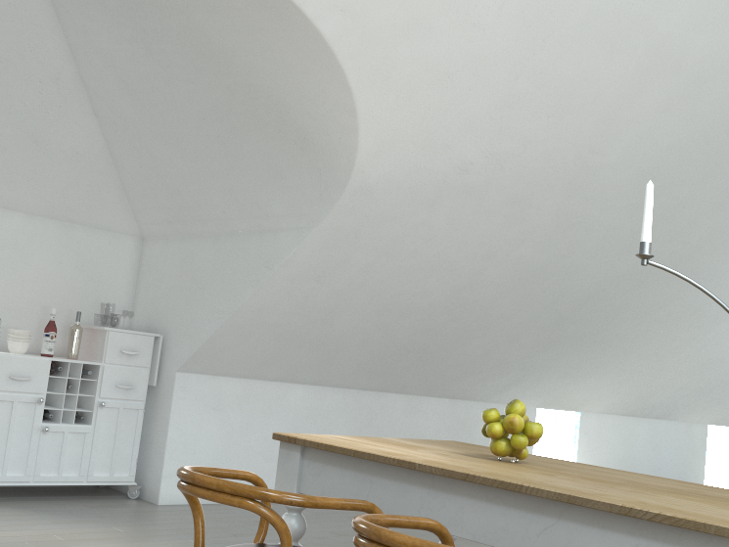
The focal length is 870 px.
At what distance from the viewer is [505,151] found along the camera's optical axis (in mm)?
5168

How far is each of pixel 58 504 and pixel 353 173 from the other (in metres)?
2.83

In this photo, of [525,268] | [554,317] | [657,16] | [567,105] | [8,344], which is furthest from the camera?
[554,317]

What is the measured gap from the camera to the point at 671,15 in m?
4.68

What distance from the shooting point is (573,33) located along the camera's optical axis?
4.53 meters

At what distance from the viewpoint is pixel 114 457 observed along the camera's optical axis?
5862mm

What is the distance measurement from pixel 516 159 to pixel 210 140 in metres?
1.85

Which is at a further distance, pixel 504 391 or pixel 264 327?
pixel 504 391

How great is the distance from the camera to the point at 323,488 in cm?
289

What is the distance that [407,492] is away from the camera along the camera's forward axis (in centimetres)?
263

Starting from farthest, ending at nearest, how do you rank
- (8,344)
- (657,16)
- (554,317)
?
1. (554,317)
2. (8,344)
3. (657,16)

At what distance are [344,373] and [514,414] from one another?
4014 mm

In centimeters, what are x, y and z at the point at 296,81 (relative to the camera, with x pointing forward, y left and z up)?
(443, 35, 98)

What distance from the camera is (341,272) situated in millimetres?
5646

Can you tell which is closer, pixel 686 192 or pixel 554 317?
pixel 686 192

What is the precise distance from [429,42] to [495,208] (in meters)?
1.67

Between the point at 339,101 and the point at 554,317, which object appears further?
the point at 554,317

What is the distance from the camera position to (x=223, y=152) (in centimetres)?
527

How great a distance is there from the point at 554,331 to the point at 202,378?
3.16 metres

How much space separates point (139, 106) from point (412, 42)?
1940mm

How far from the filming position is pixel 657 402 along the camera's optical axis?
10250 mm

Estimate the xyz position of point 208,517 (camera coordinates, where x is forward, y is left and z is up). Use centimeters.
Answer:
(565, 102, -159)

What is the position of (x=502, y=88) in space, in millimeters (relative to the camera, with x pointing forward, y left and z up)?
(4693, -743, 996)
